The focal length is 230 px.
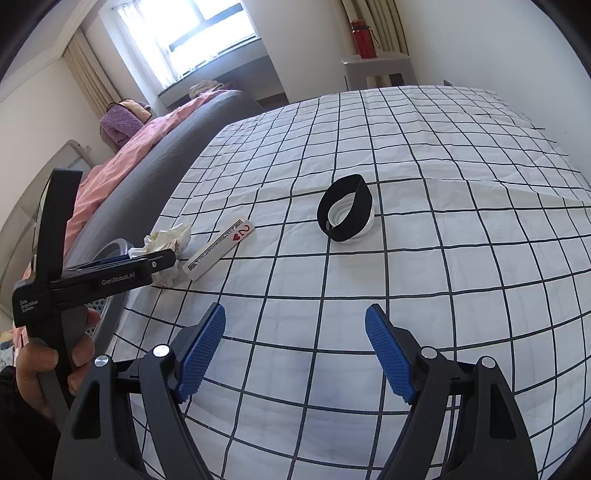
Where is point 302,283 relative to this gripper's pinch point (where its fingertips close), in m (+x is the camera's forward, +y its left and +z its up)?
(0.047, -0.004, 0.008)

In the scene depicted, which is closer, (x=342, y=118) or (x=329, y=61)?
(x=342, y=118)

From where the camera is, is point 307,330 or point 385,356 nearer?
point 385,356

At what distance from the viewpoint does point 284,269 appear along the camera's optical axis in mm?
190

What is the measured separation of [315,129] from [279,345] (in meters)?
0.328

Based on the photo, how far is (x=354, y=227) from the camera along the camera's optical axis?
0.565ft

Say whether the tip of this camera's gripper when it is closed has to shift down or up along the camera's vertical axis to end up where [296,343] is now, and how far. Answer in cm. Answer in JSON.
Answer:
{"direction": "down", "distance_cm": 3.0}

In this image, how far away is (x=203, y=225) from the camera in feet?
0.899

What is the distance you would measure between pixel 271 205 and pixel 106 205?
0.572 metres

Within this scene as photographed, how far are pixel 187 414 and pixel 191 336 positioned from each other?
0.386 ft

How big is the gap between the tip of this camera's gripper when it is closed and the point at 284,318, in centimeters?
3.8

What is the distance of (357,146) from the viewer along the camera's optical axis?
26.7 centimetres

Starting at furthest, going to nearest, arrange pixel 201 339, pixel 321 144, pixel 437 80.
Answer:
1. pixel 437 80
2. pixel 321 144
3. pixel 201 339

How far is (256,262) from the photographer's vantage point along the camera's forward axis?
0.677 ft

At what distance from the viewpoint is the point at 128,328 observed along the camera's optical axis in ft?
0.672

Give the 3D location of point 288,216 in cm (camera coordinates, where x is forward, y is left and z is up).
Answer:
(22.8, 0.7, 3.1)

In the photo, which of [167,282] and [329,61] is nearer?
[167,282]

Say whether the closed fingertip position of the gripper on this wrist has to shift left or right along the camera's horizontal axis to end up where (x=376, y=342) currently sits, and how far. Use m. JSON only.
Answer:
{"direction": "right", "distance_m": 0.036}

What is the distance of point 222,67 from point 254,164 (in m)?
2.173

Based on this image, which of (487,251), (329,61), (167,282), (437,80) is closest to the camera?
(487,251)

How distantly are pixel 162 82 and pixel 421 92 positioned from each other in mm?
2832

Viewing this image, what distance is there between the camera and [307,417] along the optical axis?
0.371 ft

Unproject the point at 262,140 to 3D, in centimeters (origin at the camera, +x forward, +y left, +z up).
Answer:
(38.1, 6.2, 19.6)

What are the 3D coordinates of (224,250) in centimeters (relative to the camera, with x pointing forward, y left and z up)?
(22.5, 7.3, -0.3)

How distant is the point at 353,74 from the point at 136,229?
90.9 cm

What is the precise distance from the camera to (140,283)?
0.143m
